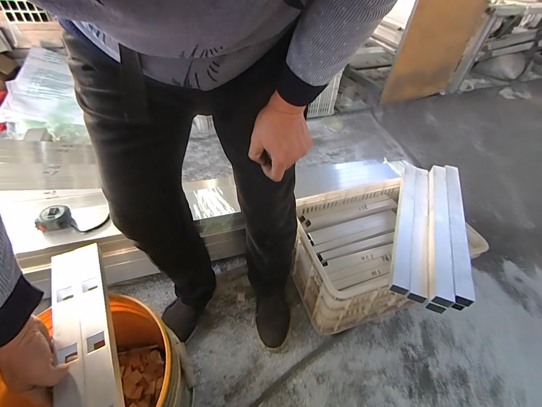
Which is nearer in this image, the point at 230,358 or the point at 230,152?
the point at 230,152

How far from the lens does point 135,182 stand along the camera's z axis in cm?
49.2

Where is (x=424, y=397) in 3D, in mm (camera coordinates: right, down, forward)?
(416, 525, 731)

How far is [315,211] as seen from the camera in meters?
0.910

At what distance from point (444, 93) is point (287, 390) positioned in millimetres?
2201

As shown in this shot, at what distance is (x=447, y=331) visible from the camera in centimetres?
85.0

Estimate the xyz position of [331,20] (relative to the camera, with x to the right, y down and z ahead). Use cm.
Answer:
(7.0, -21.2, 31.3)

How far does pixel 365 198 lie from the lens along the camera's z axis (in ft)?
3.172

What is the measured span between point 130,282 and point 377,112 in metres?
1.720

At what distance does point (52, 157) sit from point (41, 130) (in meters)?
0.249

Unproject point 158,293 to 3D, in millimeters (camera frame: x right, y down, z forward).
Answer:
(-372, 297, 895)

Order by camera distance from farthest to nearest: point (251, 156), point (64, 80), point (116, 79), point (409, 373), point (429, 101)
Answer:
point (429, 101) → point (64, 80) → point (409, 373) → point (251, 156) → point (116, 79)

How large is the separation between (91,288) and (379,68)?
2.467m

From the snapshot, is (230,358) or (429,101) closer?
(230,358)

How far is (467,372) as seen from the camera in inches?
30.61

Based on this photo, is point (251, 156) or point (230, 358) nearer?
point (251, 156)

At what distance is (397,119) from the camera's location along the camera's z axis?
175.9cm

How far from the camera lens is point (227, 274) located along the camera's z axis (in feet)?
3.110

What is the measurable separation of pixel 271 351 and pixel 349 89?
1.721m

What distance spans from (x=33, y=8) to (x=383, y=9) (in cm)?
152.0

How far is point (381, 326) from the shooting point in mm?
855

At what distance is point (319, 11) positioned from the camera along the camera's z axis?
0.321 metres

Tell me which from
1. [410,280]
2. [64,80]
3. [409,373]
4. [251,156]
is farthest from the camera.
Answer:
[64,80]
